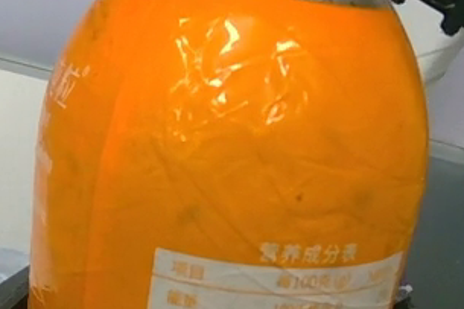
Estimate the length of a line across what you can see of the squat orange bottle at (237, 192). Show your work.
Physical span ~ 5.4 cm
Opposite edges: (36, 183), (419, 201)
Apparent span = sqrt((419 - 36)**2 + (201 - 183)**2) = 383 px
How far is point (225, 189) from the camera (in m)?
0.080
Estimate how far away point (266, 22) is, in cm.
8.1
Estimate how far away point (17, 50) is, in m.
0.936
